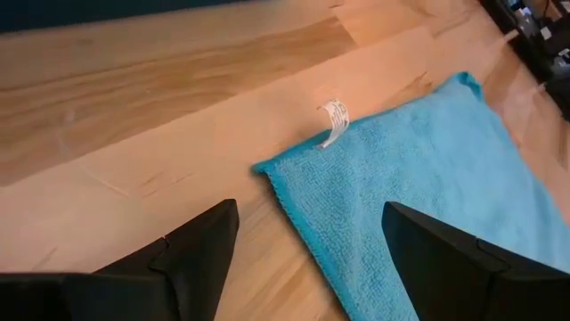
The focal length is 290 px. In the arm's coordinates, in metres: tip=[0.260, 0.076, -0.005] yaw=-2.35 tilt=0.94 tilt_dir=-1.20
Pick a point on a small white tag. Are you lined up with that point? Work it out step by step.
Small white tag: at (339, 125)
Where the gripper would land if it went straight down: (287, 226)
Offset right in the picture ≈ 0.024 m
Offset up in the picture ≈ 0.053 m
Picture right, in the arm's axes = (cos(yaw), sin(yaw)) = (cos(-2.35), sin(-2.35)) = (-0.703, -0.711)
Picture up, in the arm's axes = (-sin(yaw), cos(yaw)) = (0.711, -0.703)
Move = offset right × picture right + offset up × picture up = 0.024 × (-0.703, -0.711) + 0.053 × (0.711, -0.703) = (0.021, -0.054) m
Goal = tip + move = (0.260, 0.076) + (0.021, -0.054) = (0.281, 0.022) m
Distance to move = √(0.021² + (-0.054)²) = 0.058 m
Lined up (within 0.02 m)? 0.058 ≥ 0.02, so no
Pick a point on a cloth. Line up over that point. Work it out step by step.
Cloth: at (426, 155)
Where the gripper would land if it went straight down: (287, 226)
Offset right in the picture ≈ 0.104 m
Offset up in the picture ≈ 0.061 m
Picture right, in the arm's axes = (cos(yaw), sin(yaw)) = (cos(-2.35), sin(-2.35)) = (-0.703, -0.711)
Picture up, in the arm's axes = (-sin(yaw), cos(yaw)) = (0.711, -0.703)
Move = offset right × picture right + offset up × picture up = 0.104 × (-0.703, -0.711) + 0.061 × (0.711, -0.703) = (-0.030, -0.117) m
Goal = tip + move = (0.260, 0.076) + (-0.030, -0.117) = (0.230, -0.041) m
Distance to move = √((-0.030)² + (-0.117)²) = 0.121 m
Lined up to begin with (within 0.02 m)? 0.121 ≥ 0.02, so no
